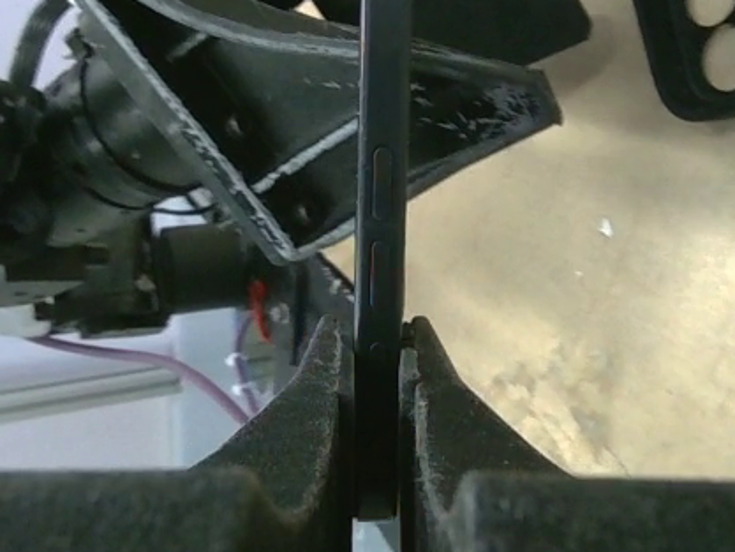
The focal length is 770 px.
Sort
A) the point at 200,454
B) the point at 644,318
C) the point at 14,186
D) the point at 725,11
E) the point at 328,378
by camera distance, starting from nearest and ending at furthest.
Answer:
the point at 328,378, the point at 725,11, the point at 644,318, the point at 14,186, the point at 200,454

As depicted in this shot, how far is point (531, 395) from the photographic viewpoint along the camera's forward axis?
286mm

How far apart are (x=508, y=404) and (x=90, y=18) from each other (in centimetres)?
20.3

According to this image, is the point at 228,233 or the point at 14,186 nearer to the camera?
the point at 14,186

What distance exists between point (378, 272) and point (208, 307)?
43.4cm

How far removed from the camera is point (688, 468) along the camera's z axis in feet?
0.724

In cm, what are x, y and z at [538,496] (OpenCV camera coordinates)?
(0.8, 1.0, 3.4)

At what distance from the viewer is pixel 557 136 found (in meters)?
0.254

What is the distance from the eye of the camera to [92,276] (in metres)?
0.462

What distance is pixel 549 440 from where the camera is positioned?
0.280m

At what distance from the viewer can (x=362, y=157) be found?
0.376 ft

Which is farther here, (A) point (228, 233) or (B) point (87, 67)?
(A) point (228, 233)

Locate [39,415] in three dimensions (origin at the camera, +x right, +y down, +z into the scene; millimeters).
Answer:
(-358, 152, 849)

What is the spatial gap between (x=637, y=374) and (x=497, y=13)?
118mm

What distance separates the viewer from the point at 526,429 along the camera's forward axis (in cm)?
29.2

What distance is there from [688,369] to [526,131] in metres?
0.088

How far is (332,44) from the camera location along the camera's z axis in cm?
17.9

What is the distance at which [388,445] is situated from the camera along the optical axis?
0.105 meters

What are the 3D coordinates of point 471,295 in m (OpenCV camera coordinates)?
(0.043, 0.008, 0.315)

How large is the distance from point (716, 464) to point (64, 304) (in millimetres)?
375

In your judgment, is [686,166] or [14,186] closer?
[686,166]

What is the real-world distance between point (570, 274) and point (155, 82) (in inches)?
5.77

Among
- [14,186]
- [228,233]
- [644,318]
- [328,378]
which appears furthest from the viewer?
[228,233]
